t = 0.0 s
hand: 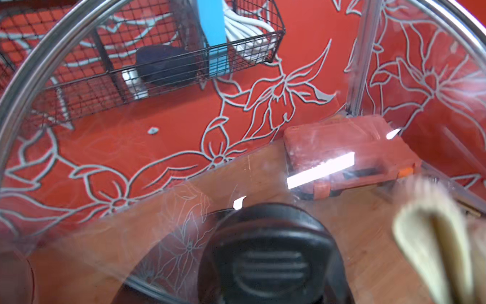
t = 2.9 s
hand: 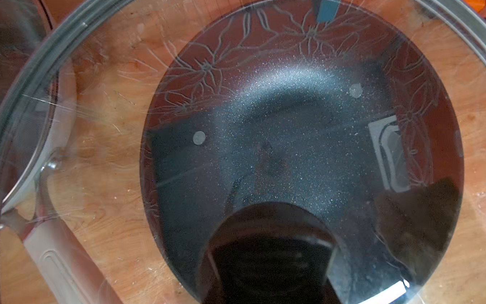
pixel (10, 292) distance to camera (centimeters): 34.5
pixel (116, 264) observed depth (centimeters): 30.7
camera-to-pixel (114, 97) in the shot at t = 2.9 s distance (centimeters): 35.2
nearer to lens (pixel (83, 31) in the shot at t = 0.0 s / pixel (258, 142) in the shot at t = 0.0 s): pixel (83, 31) in the shot at t = 0.0 s
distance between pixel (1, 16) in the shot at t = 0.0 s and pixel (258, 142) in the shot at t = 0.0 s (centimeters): 50.4
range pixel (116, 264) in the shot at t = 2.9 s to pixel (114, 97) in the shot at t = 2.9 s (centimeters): 20.1
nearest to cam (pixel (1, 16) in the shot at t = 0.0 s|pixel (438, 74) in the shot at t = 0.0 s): pixel (1, 16) in the shot at t = 0.0 s
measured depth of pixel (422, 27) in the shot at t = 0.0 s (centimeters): 50.6
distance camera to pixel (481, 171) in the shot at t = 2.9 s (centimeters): 28.5
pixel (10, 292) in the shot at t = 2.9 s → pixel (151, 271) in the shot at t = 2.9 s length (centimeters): 19.0
